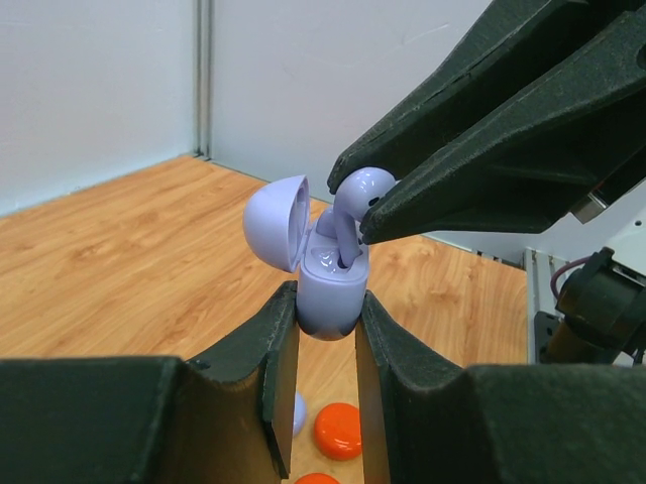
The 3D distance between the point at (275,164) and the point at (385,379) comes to 85 cm.
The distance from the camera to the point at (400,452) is 6 cm.
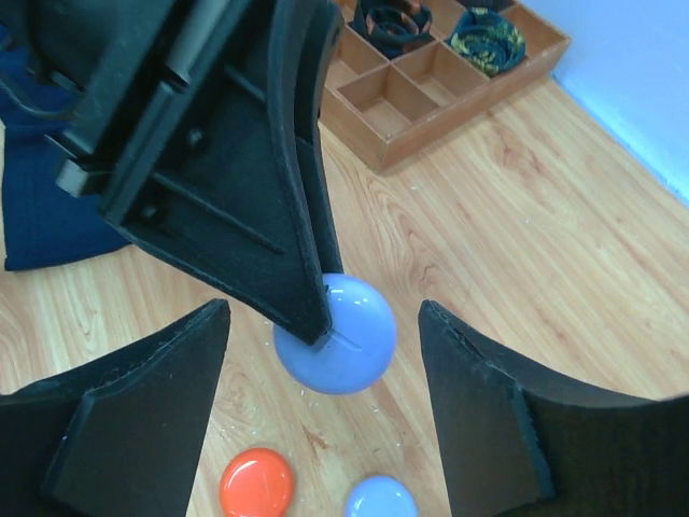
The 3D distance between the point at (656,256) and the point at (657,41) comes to 25 cm.
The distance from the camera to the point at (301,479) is 30 cm.
